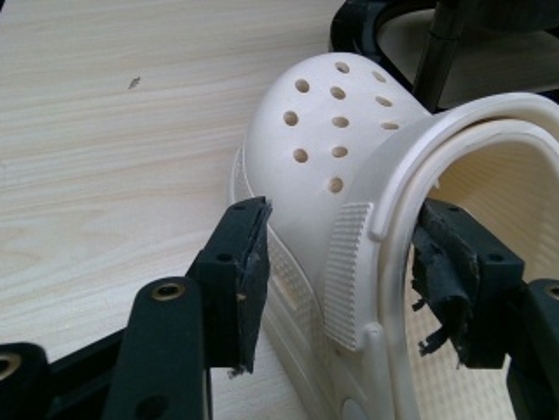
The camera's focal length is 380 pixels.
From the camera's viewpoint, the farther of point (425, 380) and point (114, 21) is point (114, 21).
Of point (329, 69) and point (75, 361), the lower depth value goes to point (75, 361).
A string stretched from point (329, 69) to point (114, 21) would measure 26.5 cm.
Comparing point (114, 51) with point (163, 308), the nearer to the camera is point (163, 308).
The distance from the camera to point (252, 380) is 16.1 cm.
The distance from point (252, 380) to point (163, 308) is 10.9 cm.
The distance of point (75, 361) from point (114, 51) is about 32.0 cm.
